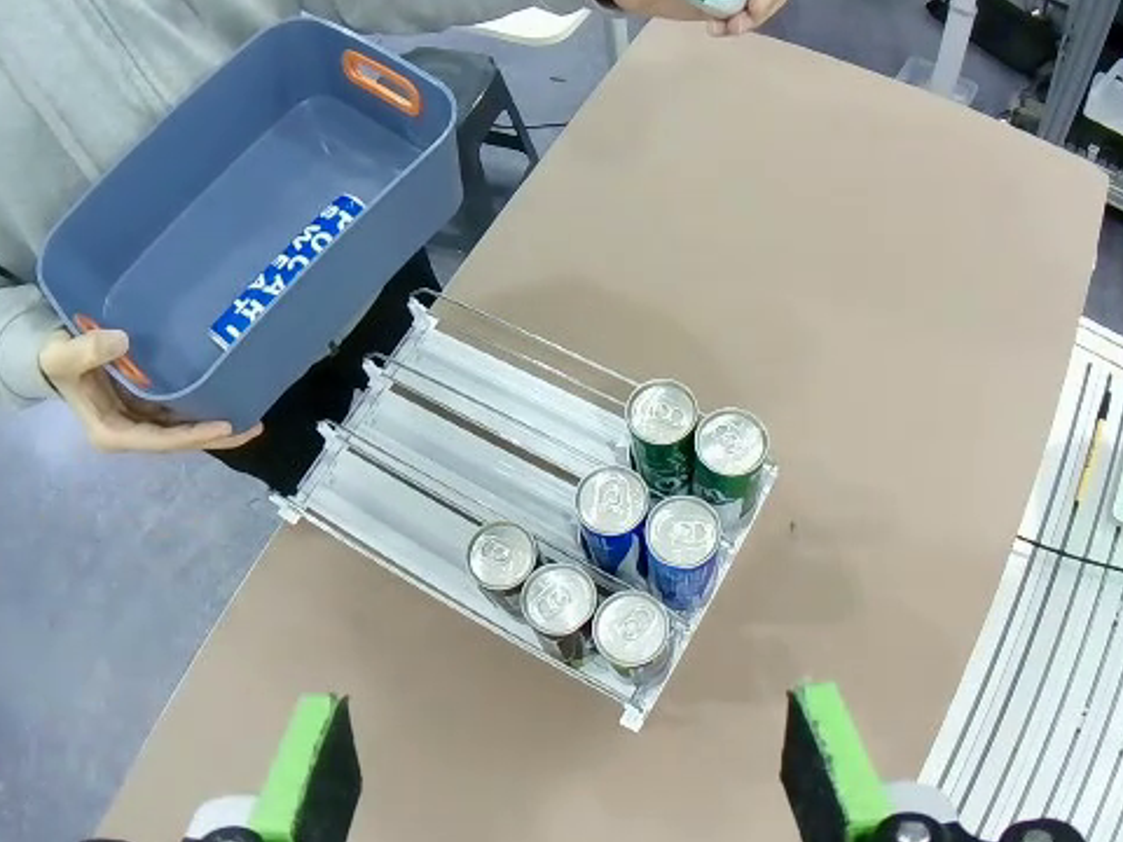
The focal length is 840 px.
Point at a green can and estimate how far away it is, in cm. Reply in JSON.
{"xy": [733, 440], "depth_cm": 58.1}
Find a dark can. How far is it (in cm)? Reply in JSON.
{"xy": [658, 410], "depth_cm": 59.9}
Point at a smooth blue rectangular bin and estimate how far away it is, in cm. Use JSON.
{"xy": [312, 118], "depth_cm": 64.3}
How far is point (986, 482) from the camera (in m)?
0.692
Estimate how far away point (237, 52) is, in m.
0.566
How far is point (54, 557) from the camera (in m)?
1.780
